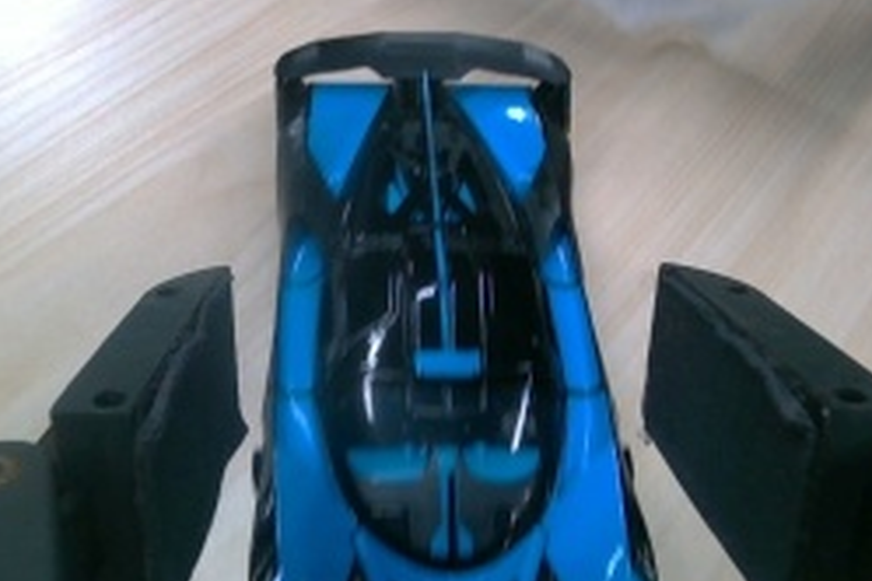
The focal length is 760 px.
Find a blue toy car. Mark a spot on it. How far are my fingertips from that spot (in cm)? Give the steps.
Where the fingertips would meet: at (436, 324), depth ~ 11.4 cm
Blue toy car: at (450, 575), depth ~ 12.5 cm
Forward = object depth - fingertip depth = 12.5 - 11.4 = 1.1 cm
Right of the fingertips ~ 0.3 cm
Down from the fingertips ~ 4.2 cm
Distance = sqrt(forward**2 + right**2 + down**2) = sqrt(1.1**2 + 0.3**2 + 4.2**2) = 4.4 cm
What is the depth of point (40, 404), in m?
0.162
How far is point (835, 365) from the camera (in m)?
0.070
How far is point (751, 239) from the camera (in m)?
0.195
